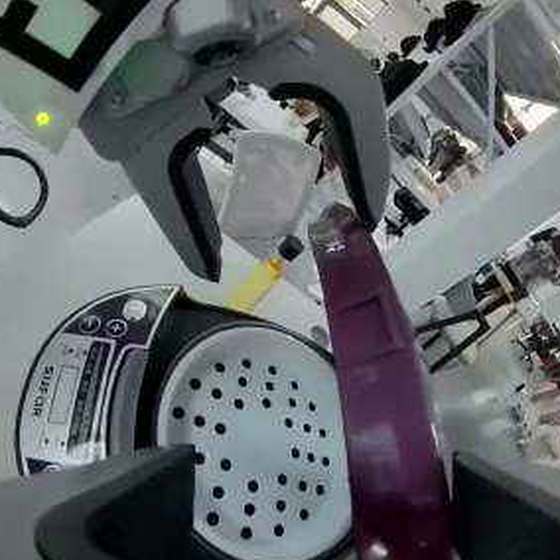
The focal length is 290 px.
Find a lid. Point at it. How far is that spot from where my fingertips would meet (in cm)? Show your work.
Where the fingertips would meet: pixel (307, 446), depth ≈ 10.7 cm
Lid: pixel (387, 422), depth ≈ 9.6 cm
Forward = object depth − fingertip depth = 9.6 − 10.7 = -1.1 cm
Right of the fingertips ≈ 2.8 cm
Down from the fingertips ≈ -1.4 cm
Total distance = √(forward² + right² + down²) = √((-1.1)² + 2.8² + (-1.4)²) = 3.3 cm
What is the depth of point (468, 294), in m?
1.25
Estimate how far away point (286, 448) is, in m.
0.30
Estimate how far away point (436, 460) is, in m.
0.09
